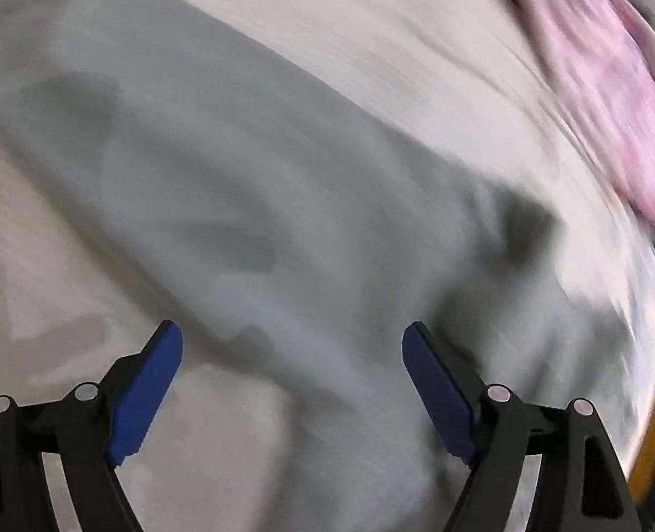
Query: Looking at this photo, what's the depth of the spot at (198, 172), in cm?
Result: Approx. 17.7 cm.
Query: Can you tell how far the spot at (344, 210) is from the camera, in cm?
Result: Approx. 21.2 cm.
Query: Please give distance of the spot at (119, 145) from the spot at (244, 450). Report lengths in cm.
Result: Approx. 20.3 cm.
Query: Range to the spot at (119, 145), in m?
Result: Approx. 0.157 m.
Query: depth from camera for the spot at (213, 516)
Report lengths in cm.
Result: Approx. 16.9 cm.
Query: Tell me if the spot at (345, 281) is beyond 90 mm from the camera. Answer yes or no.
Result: Yes.
